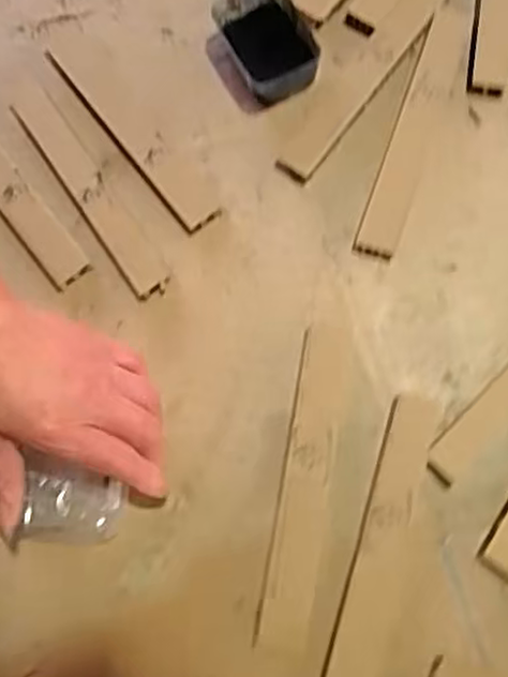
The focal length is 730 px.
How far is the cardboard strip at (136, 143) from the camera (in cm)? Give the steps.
Edge pixels: (60, 34), (211, 222)
Real size ≈ 18.1 cm
Size in the image = √((211 − 60)² + (222 − 34)²) = 241 px
Distance from the camera = focal length × real size / size in the image = 730 × 18.1 / 241 = 54.8 cm
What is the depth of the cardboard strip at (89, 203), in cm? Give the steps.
Edge pixels: (19, 86), (160, 291)
Real size ≈ 18.3 cm
Size in the image = √((160 − 19)² + (291 − 86)²) = 249 px
Distance from the camera = focal length × real size / size in the image = 730 × 18.3 / 249 = 53.7 cm
